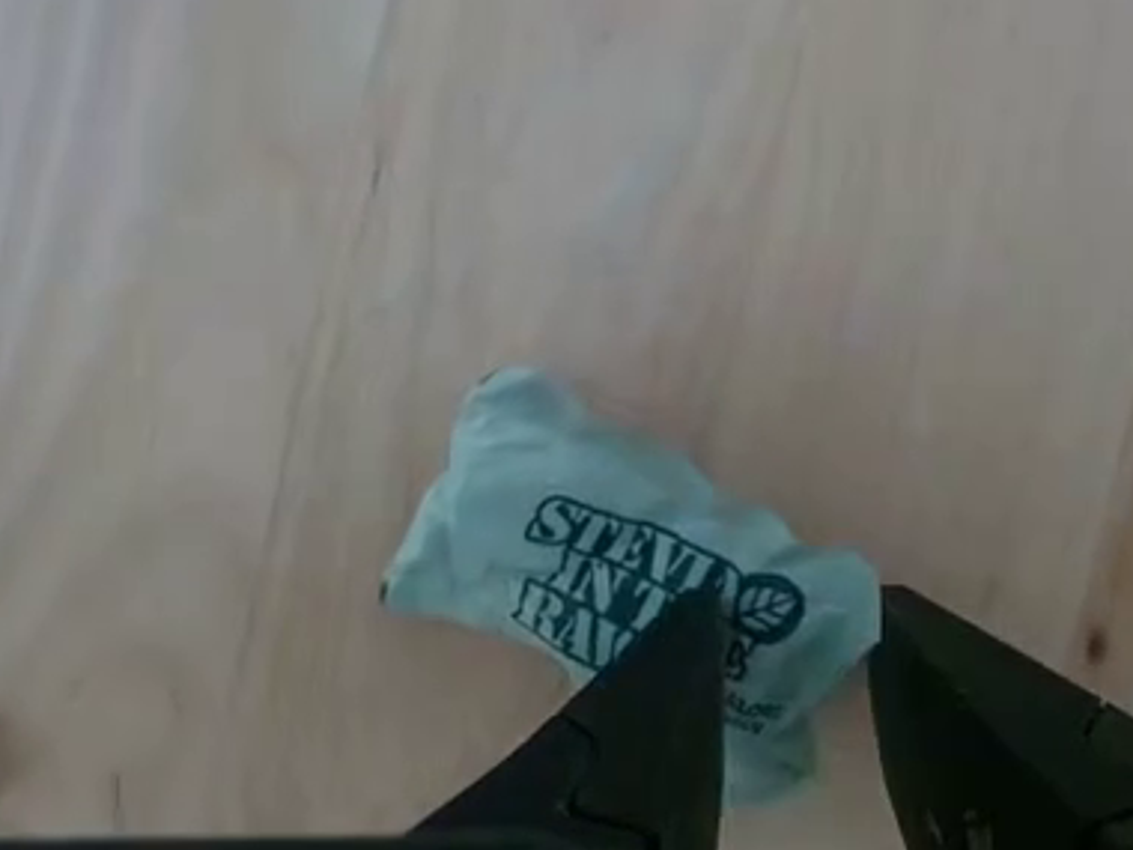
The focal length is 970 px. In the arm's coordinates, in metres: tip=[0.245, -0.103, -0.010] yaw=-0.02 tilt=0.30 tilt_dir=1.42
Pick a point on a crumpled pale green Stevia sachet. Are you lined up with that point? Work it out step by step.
Crumpled pale green Stevia sachet: pixel (600, 586)
Where the gripper would land: (785, 616)
Error right in the picture ≈ -0.021 m
Error up in the picture ≈ 0.005 m
Picture right, in the arm's axes = (cos(yaw), sin(yaw)) = (cos(-0.02), sin(-0.02)) = (1.000, -0.020)
Picture up, in the arm's axes = (-sin(yaw), cos(yaw)) = (0.020, 1.000)
Move = error right × picture right + error up × picture up = -0.021 × (1.000, -0.020) + 0.005 × (0.020, 1.000) = (-0.021, 0.005) m
Goal = tip + move = (0.245, -0.103) + (-0.021, 0.005) = (0.224, -0.098) m
Length of the move = √((-0.021)² + 0.005²) = 0.022 m
Lined up (within 0.02 m)? 0.022 ≥ 0.02, so no
